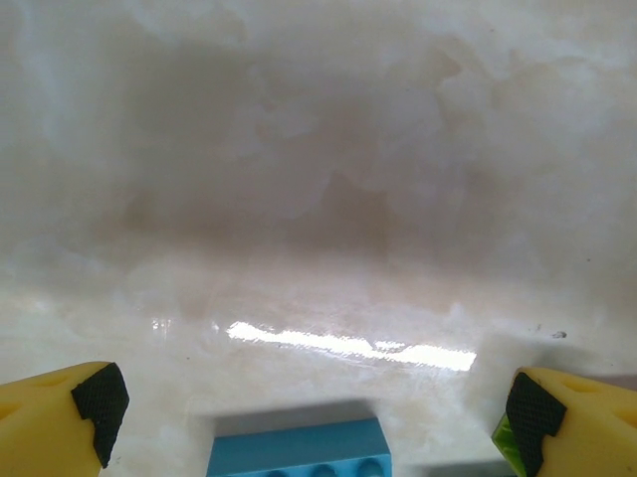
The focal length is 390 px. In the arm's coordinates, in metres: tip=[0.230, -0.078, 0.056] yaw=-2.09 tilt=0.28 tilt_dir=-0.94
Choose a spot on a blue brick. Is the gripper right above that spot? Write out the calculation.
Blue brick: at (299, 452)
Where the gripper would land: (299, 312)
Offset right in the picture ≈ -0.001 m
Offset up in the picture ≈ -0.048 m
Picture right, in the arm's axes = (cos(yaw), sin(yaw)) = (cos(-2.09), sin(-2.09)) = (-0.496, -0.868)
Picture up, in the arm's axes = (-sin(yaw), cos(yaw)) = (0.868, -0.496)
Move = offset right × picture right + offset up × picture up = -0.001 × (-0.496, -0.868) + (-0.048) × (0.868, -0.496) = (-0.041, 0.025) m
Target = tip + move = (0.230, -0.078) + (-0.041, 0.025) = (0.189, -0.053) m
Distance to move = √((-0.041)² + 0.025²) = 0.048 m
Lined up (within 0.02 m)? 0.048 ≥ 0.02, so no
